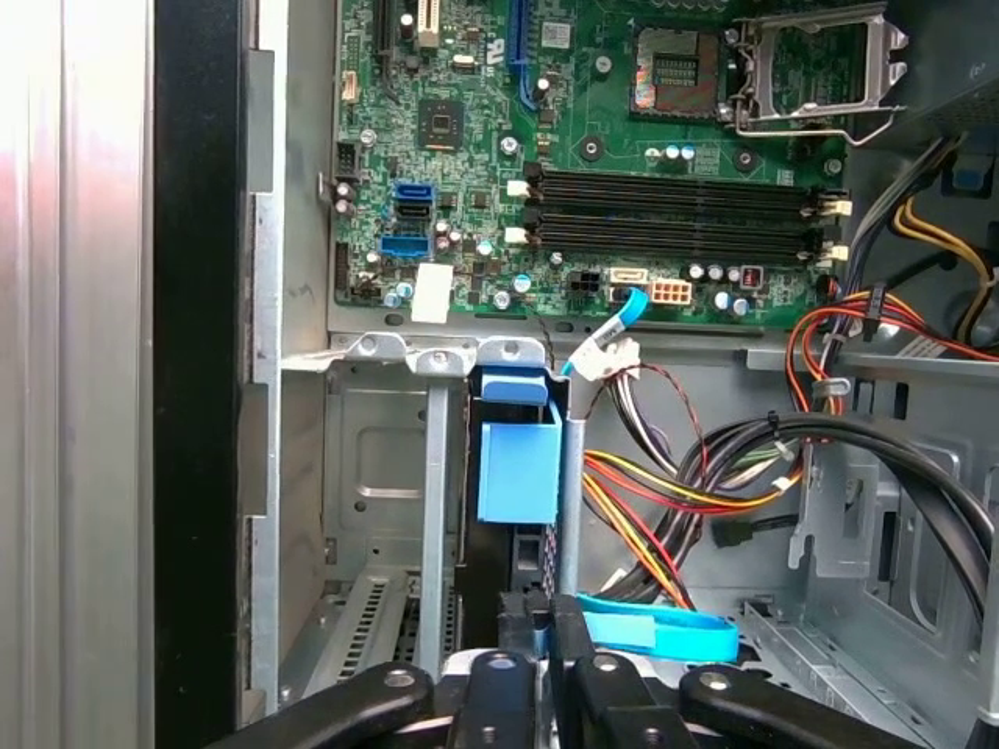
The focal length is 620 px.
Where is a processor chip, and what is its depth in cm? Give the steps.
Pixel: (678, 63)
Edges: (636, 71), (718, 76)
Size in pixels = sqrt((718 - 636)^2 + (76 - 71)^2) = 82 px
Physical size ≈ 3.9 cm
Distance = focal length * physical size / size in pixels = 620 * 3.9 / 82 = 29.5 cm
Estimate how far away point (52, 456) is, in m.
0.309
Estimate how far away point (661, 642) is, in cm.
18.9
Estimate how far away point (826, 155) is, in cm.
29.4
